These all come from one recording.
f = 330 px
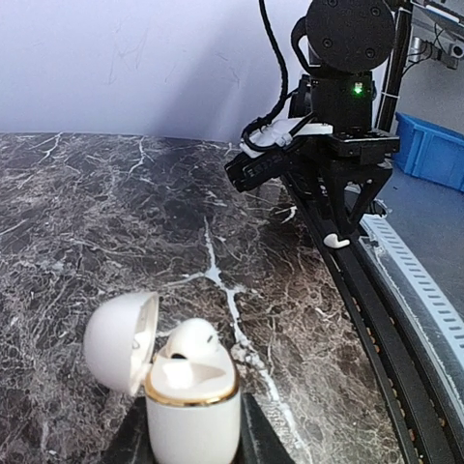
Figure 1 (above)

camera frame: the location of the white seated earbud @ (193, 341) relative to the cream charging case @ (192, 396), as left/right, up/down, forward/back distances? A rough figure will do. 0cm to the right, then 1cm up, then 2cm forward
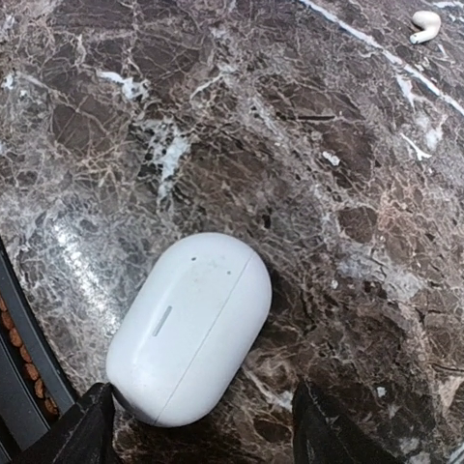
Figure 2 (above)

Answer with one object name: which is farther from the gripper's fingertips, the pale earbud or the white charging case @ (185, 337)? the pale earbud
